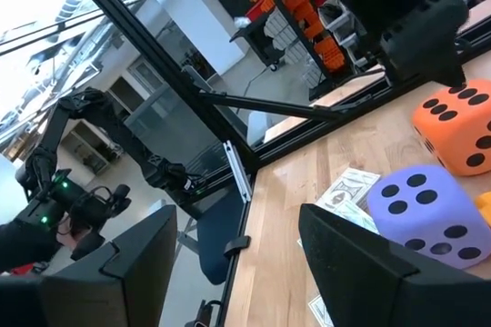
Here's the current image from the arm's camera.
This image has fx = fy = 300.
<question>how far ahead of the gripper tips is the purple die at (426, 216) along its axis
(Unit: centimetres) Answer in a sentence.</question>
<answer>I'd say 13.1 cm.</answer>
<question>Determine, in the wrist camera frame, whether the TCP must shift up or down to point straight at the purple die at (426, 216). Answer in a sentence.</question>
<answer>Move the hand down.</answer>
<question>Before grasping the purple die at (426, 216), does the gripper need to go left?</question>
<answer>Nope.</answer>
